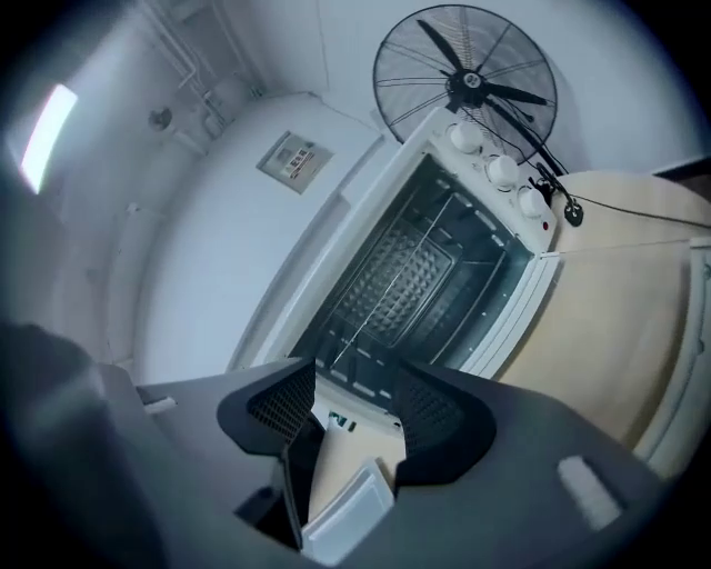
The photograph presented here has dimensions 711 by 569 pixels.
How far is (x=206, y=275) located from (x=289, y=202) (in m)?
0.981

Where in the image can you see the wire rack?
(392,282)

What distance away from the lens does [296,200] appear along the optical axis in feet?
3.890

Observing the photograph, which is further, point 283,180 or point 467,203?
point 283,180

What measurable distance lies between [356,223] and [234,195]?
160.3cm

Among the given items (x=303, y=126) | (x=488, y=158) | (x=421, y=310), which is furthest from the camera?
(x=303, y=126)

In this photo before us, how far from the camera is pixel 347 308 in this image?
44.2 cm

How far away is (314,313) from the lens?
19.0 cm

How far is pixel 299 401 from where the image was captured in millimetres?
75

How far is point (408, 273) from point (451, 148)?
304mm

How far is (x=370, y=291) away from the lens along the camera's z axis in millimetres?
433

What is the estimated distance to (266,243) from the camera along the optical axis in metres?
1.191

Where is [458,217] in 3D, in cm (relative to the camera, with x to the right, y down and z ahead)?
(16.9, -10.2, 24.5)

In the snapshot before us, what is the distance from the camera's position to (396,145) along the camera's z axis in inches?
46.21

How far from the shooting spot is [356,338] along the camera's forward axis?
387mm

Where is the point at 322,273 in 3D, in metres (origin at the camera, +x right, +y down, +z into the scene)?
(-0.036, -0.005, 0.177)

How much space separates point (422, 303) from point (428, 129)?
1.243 ft

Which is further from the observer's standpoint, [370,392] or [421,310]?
[421,310]
